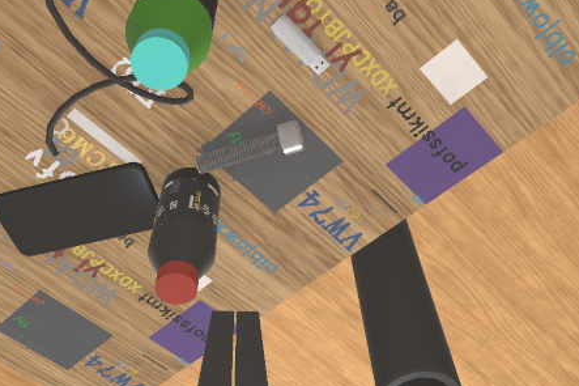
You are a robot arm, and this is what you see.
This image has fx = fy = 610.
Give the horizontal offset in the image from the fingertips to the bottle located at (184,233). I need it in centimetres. left: 4.6
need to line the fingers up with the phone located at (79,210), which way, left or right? left
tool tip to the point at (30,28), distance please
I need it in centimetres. 35.8
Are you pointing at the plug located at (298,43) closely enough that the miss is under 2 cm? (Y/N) N.
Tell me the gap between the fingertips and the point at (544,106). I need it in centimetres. 40.7
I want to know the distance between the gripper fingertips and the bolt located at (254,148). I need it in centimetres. 32.6
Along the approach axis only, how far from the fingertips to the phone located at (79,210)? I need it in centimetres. 31.6
